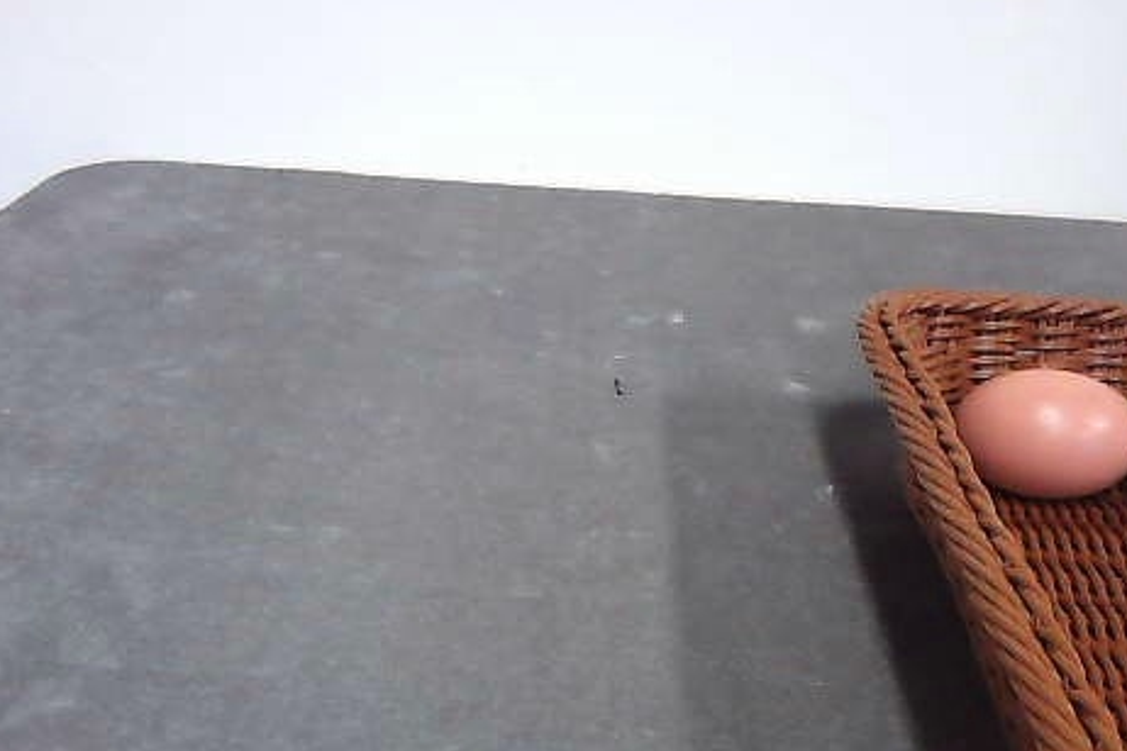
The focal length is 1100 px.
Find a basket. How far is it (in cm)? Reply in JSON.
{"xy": [1123, 640], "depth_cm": 32.2}
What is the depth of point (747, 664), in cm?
32.2
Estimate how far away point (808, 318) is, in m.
0.551
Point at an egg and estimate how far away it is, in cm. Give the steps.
Position in the image: (1047, 432)
Opposite edges: (1050, 369), (1050, 496)
Apparent size = 496 - 369 = 127 px
Real size: about 4.4 cm
Depth = focal length * real size / apparent size = 1100 * 4.4 / 127 = 38.1 cm
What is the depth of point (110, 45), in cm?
68.0
